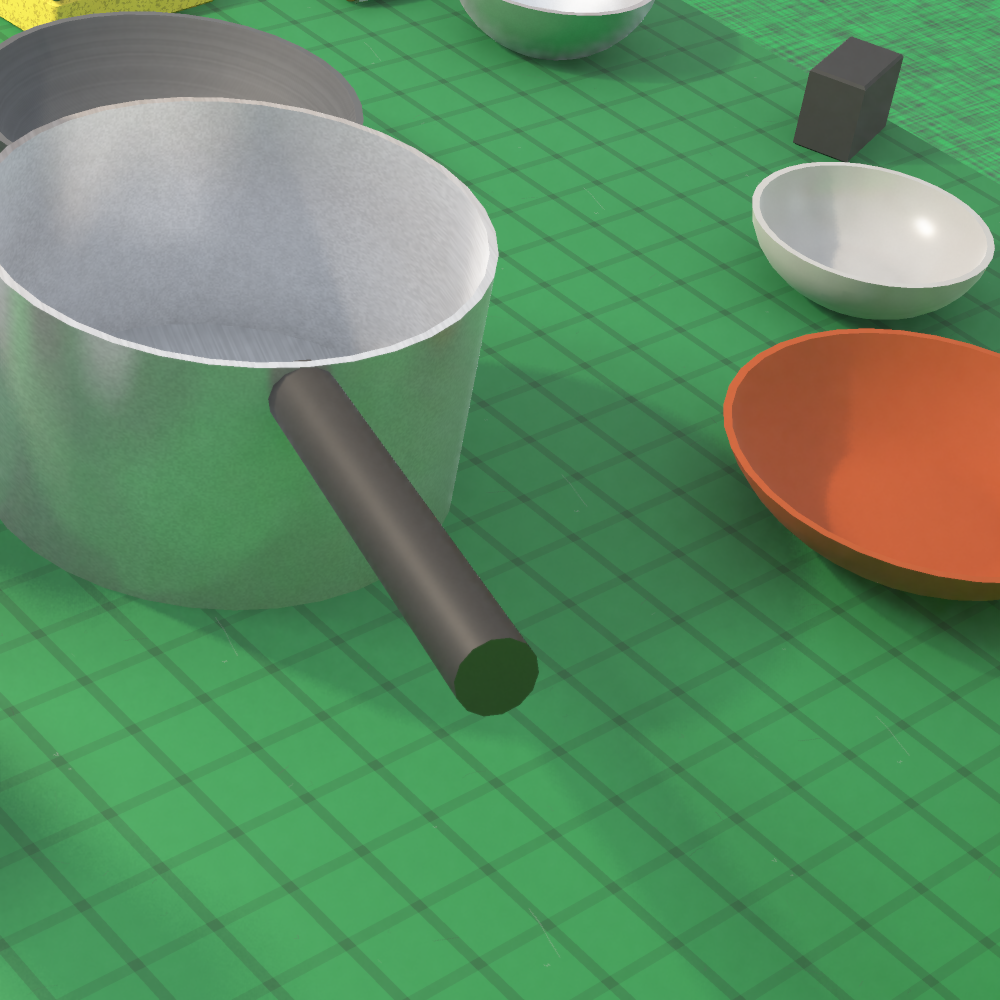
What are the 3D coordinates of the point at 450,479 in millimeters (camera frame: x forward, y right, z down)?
(804, -17, -7)

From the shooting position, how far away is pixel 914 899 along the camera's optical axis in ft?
2.301

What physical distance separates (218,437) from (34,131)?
0.150 metres

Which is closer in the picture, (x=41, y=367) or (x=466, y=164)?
(x=41, y=367)

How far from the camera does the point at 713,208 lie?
102.4cm

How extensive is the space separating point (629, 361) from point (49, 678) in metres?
0.287

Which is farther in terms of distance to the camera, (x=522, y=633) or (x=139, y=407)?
(x=522, y=633)

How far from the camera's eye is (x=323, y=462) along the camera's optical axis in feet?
2.190

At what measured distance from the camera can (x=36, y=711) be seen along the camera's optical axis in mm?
714

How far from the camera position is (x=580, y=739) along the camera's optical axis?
737mm

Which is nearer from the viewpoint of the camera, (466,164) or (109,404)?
(109,404)

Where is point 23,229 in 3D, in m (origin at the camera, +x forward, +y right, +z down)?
(0.813, -0.162, -0.092)

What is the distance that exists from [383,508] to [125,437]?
0.412ft

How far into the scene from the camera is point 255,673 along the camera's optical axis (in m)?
0.741

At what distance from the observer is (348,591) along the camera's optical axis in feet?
2.555

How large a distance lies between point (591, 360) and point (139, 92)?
235mm

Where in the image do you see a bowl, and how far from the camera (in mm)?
(869, 239), 1006 mm

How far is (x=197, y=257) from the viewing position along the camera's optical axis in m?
0.871
